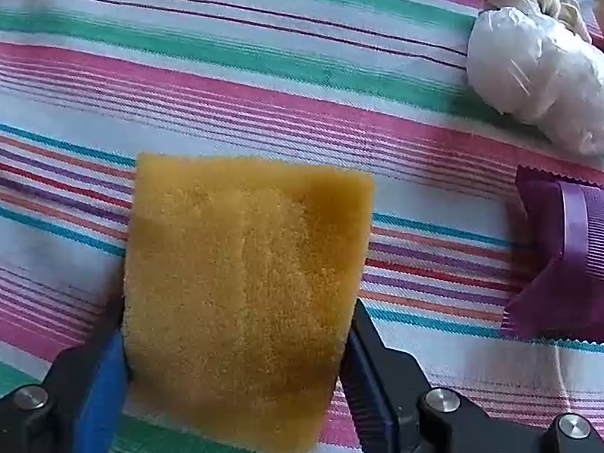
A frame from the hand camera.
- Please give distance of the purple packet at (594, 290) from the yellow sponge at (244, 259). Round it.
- around 0.10m
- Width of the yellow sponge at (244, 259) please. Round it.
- around 0.05m
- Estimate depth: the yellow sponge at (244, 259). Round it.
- around 0.11m
